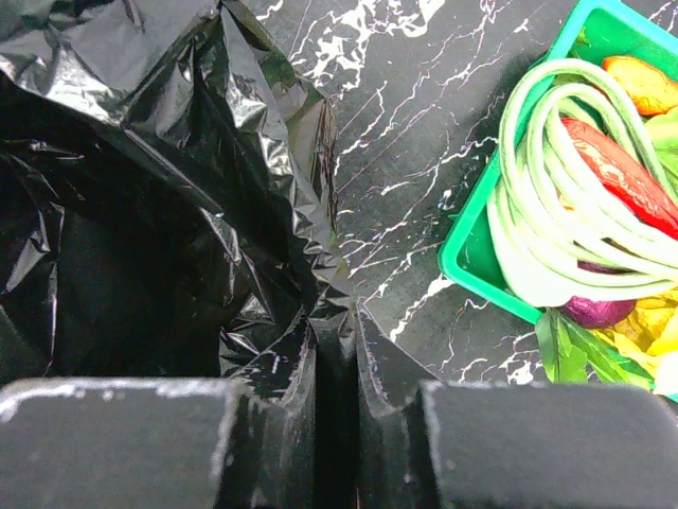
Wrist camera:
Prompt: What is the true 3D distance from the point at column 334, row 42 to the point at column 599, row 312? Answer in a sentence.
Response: Measured in 3D, the distance from the point at column 334, row 42 to the point at column 599, row 312 is 322 mm.

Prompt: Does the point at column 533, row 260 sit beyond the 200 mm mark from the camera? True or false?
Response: true

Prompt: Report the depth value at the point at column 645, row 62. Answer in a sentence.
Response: Along the camera's viewing axis, the point at column 645, row 62 is 331 mm out.

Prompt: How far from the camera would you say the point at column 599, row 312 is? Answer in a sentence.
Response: The point at column 599, row 312 sits 339 mm from the camera.

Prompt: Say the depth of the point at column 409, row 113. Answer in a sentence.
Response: The image puts the point at column 409, row 113 at a depth of 373 mm.

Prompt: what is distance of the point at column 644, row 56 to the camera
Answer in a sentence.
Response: The range from the camera to the point at column 644, row 56 is 333 mm.

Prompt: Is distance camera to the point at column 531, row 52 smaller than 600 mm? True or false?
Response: true

